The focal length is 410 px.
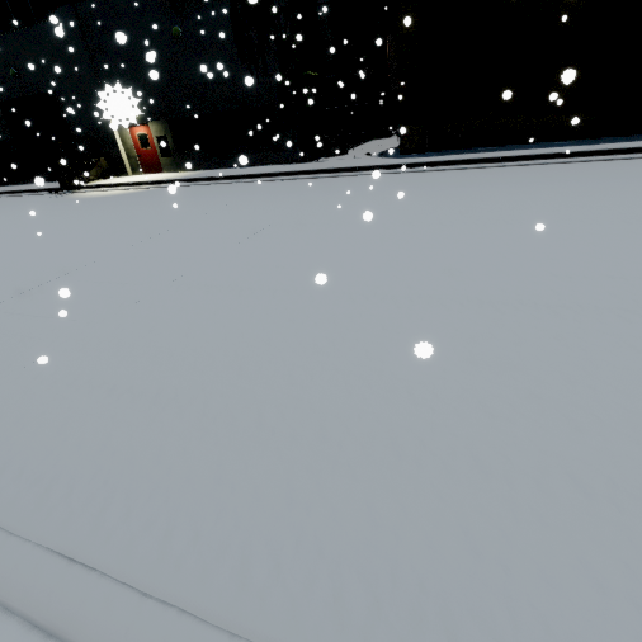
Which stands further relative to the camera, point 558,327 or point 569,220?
point 569,220

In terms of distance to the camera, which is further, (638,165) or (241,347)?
(638,165)

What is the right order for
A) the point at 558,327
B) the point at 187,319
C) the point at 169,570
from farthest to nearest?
the point at 187,319 > the point at 558,327 > the point at 169,570

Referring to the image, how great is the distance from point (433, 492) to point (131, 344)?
435 cm

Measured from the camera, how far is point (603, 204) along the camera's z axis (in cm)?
837

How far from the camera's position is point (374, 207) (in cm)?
1062

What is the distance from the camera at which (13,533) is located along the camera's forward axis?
2.89 meters

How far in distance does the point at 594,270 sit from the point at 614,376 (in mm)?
2624

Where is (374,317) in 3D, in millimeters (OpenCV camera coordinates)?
(694, -30, 5226)

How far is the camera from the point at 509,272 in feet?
19.7

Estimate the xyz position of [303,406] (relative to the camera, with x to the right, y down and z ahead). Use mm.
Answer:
(-163, 822, 3827)

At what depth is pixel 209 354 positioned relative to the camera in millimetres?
4920

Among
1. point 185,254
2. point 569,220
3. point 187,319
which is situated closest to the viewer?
point 187,319

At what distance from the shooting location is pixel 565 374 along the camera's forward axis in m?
3.73

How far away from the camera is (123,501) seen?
3.09 m

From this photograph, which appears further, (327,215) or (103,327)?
(327,215)

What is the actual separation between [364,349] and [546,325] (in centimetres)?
207

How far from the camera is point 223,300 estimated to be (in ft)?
21.0

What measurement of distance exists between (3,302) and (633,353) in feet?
31.9

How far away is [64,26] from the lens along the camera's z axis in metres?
20.3

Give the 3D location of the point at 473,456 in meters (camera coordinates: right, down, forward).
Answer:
(1.17, 1.04, 3.05)

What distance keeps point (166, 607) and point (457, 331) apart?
375 cm

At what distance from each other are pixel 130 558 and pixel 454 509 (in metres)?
2.20
